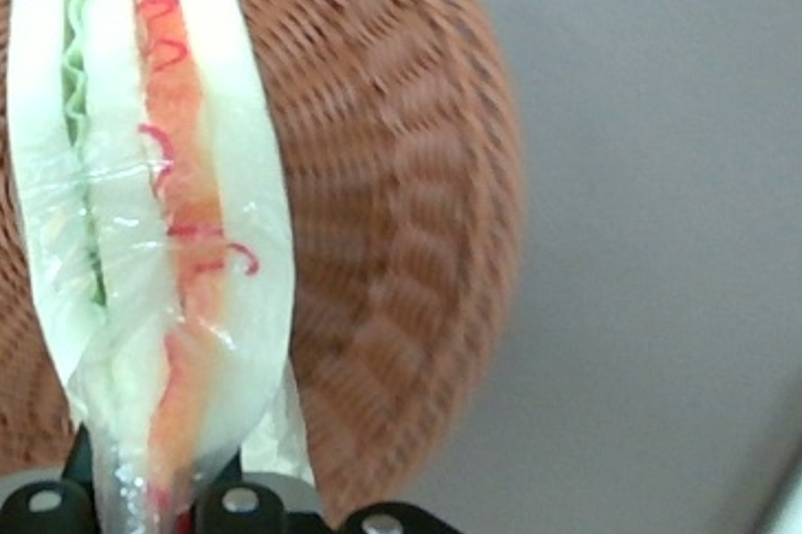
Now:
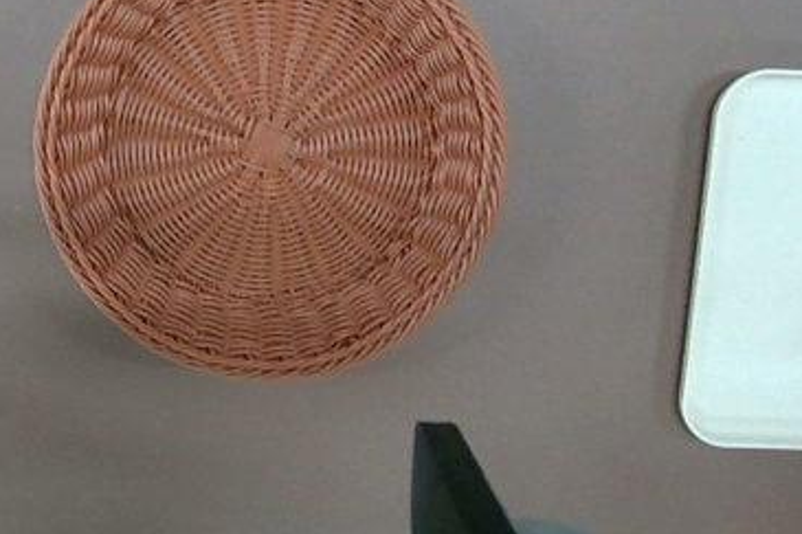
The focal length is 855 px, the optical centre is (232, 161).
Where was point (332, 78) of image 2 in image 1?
hidden
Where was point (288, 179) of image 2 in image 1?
hidden
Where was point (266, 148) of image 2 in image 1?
hidden
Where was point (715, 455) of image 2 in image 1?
out of view
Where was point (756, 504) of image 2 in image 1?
out of view
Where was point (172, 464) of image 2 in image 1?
out of view
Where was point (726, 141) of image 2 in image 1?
out of view
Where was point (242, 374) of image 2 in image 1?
out of view
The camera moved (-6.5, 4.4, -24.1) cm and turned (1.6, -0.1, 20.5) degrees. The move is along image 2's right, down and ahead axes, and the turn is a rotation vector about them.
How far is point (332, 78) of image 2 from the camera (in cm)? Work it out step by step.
Same point in image 1: hidden, so can't triangulate
Estimated depth: about 56.3 cm
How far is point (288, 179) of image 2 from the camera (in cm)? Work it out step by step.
Same point in image 1: hidden, so can't triangulate
Estimated depth: about 57.4 cm
